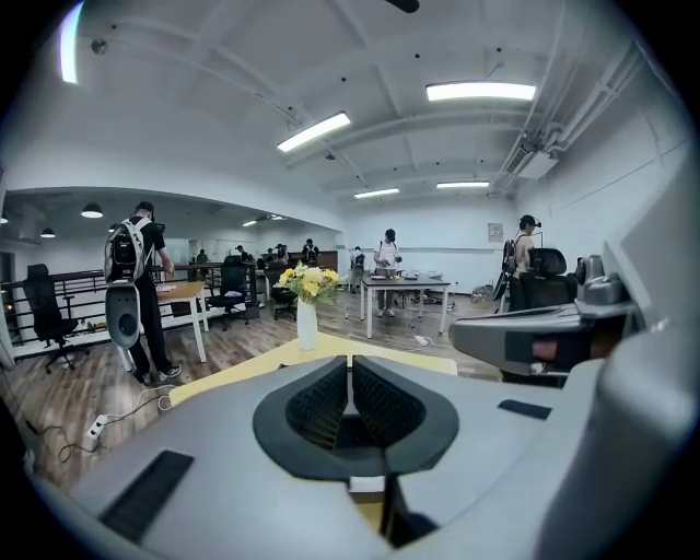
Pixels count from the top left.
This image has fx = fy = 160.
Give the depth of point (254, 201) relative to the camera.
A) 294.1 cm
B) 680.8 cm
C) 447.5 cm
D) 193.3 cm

A

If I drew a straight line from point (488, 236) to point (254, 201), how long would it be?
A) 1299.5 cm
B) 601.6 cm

B

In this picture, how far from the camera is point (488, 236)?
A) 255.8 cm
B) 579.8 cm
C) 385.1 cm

C

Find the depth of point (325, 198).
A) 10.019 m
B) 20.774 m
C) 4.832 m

C

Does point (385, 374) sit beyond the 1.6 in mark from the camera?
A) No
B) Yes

B

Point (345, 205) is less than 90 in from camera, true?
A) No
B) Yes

A

